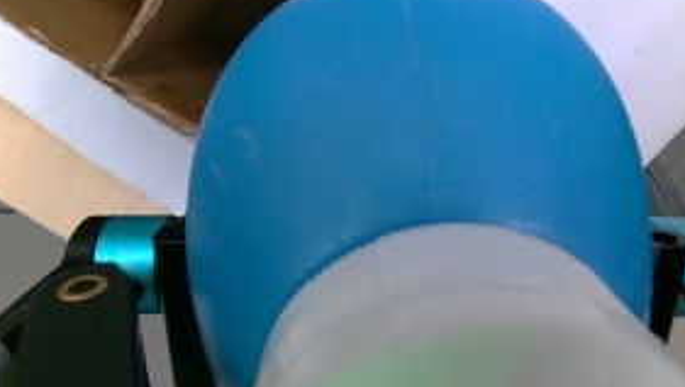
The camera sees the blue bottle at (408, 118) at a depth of 3.2 in.
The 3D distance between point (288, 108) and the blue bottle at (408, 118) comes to 0.8 in.
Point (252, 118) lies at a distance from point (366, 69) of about 0.8 in.
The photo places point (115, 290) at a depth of 3.3 in.
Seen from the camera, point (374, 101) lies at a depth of 3.2 in.
